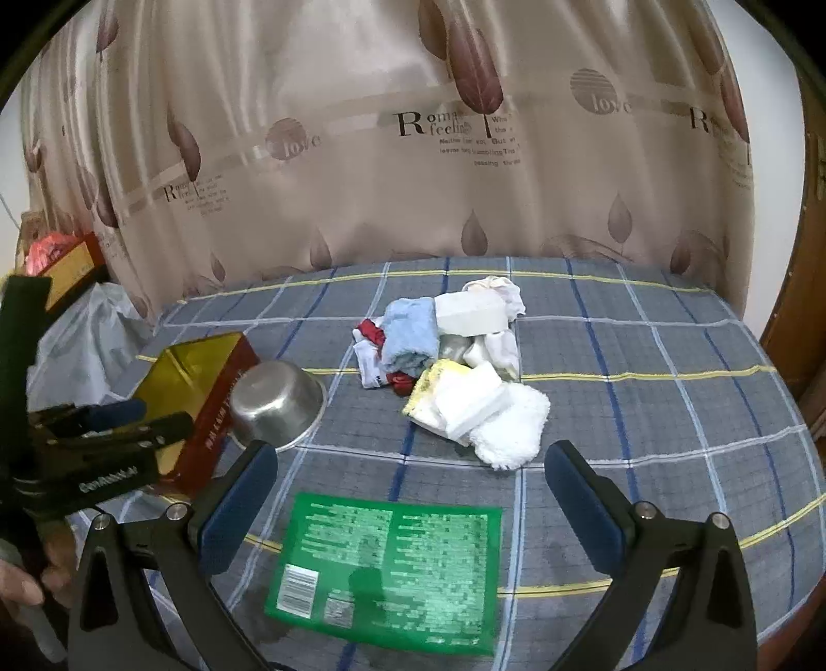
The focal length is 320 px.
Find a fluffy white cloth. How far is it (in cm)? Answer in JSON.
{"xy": [506, 441], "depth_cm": 23.7}
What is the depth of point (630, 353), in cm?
32.4
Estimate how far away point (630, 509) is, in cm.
6.2
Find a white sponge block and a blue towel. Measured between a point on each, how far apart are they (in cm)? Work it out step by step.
White sponge block: pixel (463, 313), depth ≈ 30.2 cm
Blue towel: pixel (411, 336), depth ≈ 31.3 cm
Difference in the image plane ≈ 5.4 cm
Depth difference = 31.3 - 30.2 = 1.1 cm
Total distance = √(difference in the image plane² + depth difference²) = √(5.4² + 1.1²) = 5.5 cm
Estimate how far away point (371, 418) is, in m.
0.313
